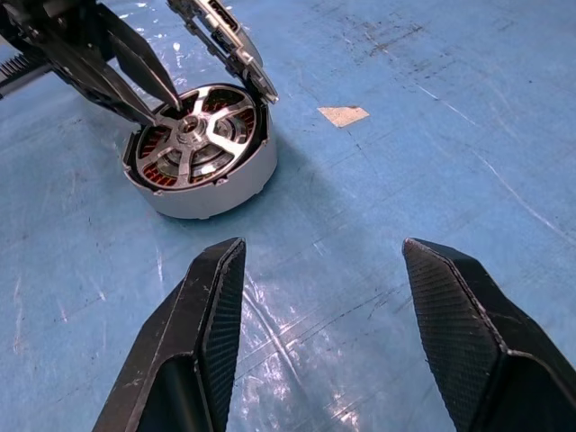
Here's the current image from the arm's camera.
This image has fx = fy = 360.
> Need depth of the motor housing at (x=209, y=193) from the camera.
approx. 18.6 cm
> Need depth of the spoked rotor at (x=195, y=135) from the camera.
approx. 20.1 cm
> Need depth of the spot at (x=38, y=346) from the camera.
approx. 17.8 cm
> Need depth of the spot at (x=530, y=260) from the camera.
approx. 16.5 cm
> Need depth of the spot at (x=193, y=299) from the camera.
approx. 7.0 cm
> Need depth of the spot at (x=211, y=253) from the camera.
approx. 8.6 cm
